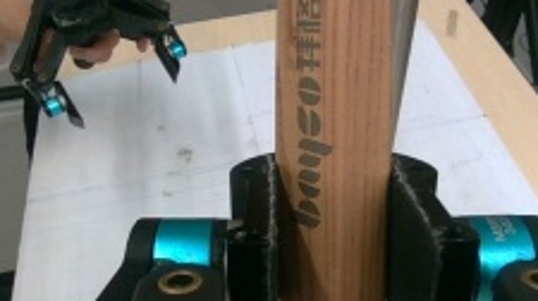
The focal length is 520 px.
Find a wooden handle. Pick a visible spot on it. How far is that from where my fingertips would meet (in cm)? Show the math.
Where the fingertips would meet: pixel (316, 208), depth ≈ 11.2 cm
Wooden handle: pixel (333, 41), depth ≈ 8.6 cm
Forward = object depth - fingertip depth = 8.6 - 11.2 = -2.6 cm
Right of the fingertips ≈ 0.1 cm
Down from the fingertips ≈ -2.9 cm
Total distance = √(forward² + right² + down²) = √((-2.6)² + 0.1² + (-2.9)²) = 3.9 cm
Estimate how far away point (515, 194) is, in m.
0.508
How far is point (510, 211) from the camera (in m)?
0.497
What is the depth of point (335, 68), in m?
0.087
